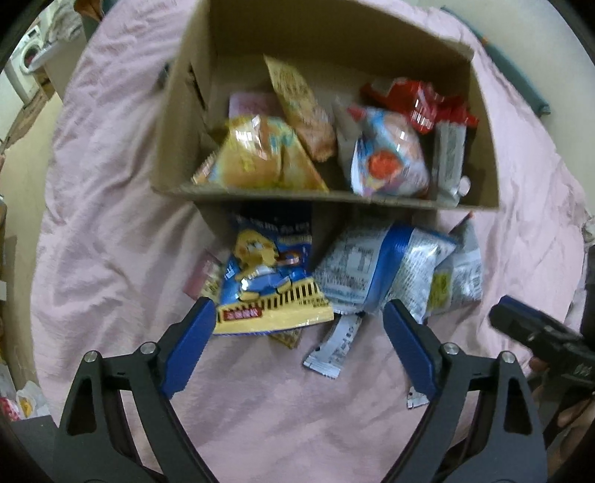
- Okay, the spot at pixel 188,325 versus the spot at pixel 118,190: which one's closer to the camera?
- the spot at pixel 188,325
- Okay, the spot at pixel 227,278 versus the spot at pixel 460,251: which one's closer to the camera?
- the spot at pixel 227,278
- Okay, the spot at pixel 341,269 versus the spot at pixel 367,327: which one's closer to the camera?
- the spot at pixel 341,269
- Measure the straight-line distance from the spot at pixel 227,278 to the spot at pixel 270,234.
- 4.2 centimeters
- What depth would a depth sensor at the camera report for the spot at pixel 270,234?
- 15.7 centimeters
- Checking: how far is the spot at pixel 367,327 from the spot at pixel 341,269?
- 6.7 centimeters
